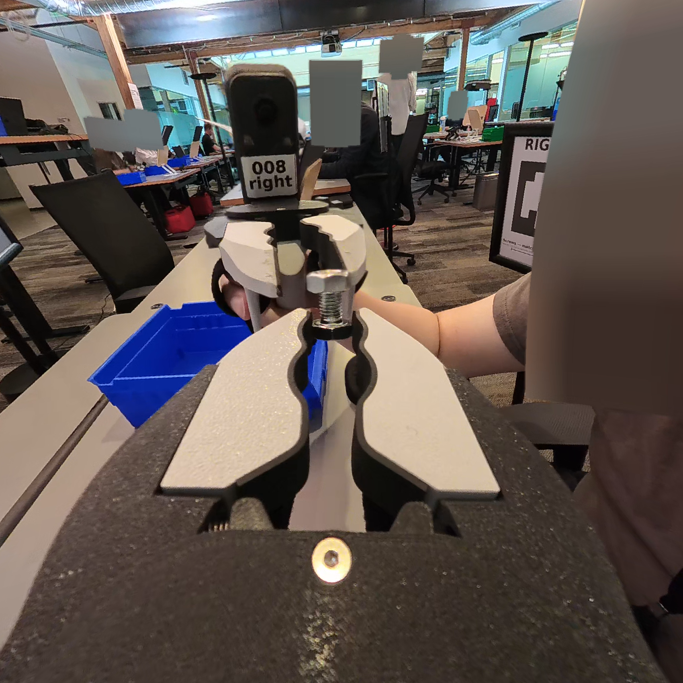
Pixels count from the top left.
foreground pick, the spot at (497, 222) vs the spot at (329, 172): the spot at (497, 222)
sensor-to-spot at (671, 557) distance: 0.3 m
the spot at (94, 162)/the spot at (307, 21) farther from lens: the spot at (307, 21)
